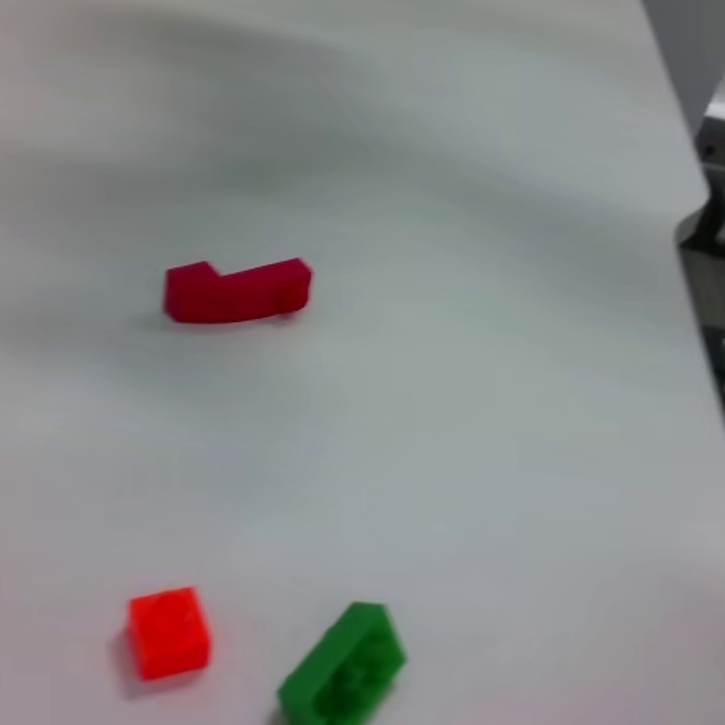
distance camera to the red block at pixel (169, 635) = 21.8 cm
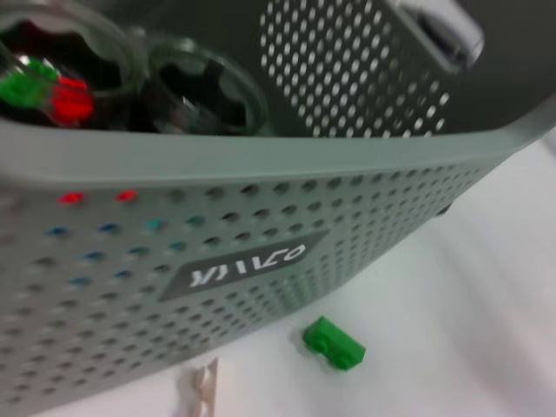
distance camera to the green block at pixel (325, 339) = 28.8 cm
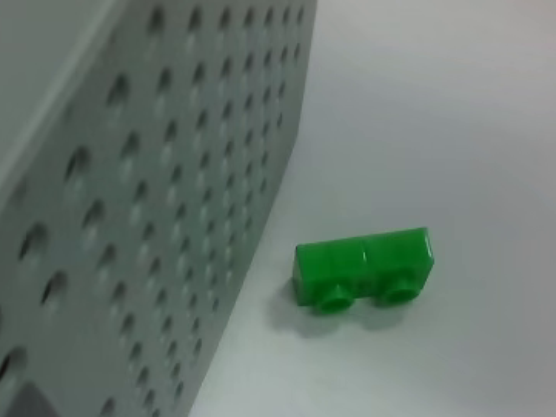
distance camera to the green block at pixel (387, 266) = 22.1 cm
